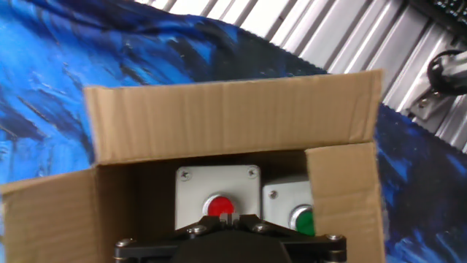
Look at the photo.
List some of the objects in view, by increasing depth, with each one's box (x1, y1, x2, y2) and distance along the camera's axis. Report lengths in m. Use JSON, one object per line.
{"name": "cardboard box", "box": [1, 71, 385, 263], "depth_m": 0.241}
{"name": "blue cloth", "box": [0, 0, 467, 262], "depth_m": 0.377}
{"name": "metal bracket", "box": [409, 89, 451, 120], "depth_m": 0.405}

